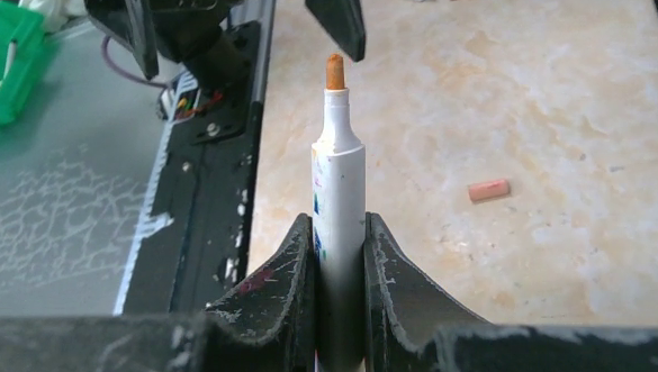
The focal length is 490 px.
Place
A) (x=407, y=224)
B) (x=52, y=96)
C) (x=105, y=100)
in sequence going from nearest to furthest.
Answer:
(x=407, y=224)
(x=105, y=100)
(x=52, y=96)

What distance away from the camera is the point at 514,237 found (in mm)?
350

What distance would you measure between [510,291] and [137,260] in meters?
0.347

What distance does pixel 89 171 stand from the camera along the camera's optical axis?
1.983 feet

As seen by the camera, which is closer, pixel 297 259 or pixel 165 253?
pixel 297 259

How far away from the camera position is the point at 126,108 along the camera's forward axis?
650mm

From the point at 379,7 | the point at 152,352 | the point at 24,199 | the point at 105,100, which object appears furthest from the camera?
the point at 105,100

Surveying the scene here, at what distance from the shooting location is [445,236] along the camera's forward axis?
0.374 metres

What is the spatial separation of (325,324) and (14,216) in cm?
62.5

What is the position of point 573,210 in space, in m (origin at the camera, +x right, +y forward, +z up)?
(0.177, 0.343, -0.018)

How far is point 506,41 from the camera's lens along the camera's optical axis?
1.493ft

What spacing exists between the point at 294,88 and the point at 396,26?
0.134 m

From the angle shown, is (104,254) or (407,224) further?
(104,254)

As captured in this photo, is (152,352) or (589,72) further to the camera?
(589,72)

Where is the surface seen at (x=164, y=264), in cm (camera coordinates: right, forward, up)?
(-15.3, 46.9, -7.3)

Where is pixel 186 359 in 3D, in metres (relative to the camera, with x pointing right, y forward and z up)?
(-0.010, 0.036, -0.012)

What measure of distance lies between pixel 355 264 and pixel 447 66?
395mm

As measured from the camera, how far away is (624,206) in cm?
32.9

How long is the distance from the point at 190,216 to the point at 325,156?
1.350 feet

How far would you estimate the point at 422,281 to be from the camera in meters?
0.094

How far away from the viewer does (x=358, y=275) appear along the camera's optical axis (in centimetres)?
11.6

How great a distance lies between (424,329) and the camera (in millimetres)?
70

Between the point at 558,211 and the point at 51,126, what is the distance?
0.672m
